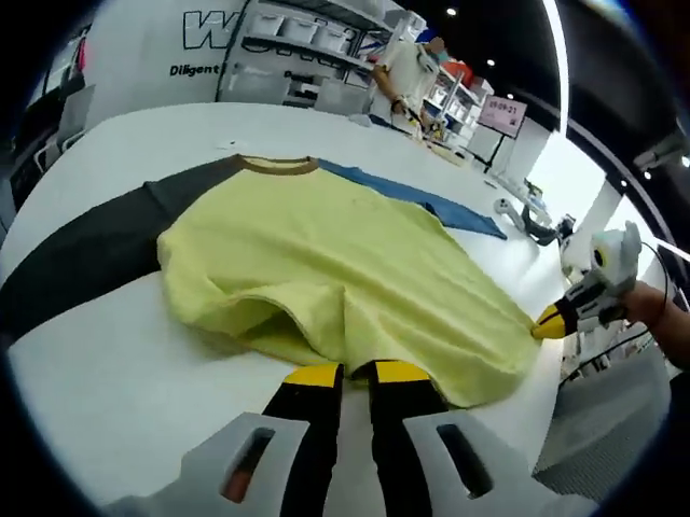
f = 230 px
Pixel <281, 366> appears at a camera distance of 11 centimetres.
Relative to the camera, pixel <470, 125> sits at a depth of 349 centimetres.
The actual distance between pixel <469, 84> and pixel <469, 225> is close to 513 centimetres.
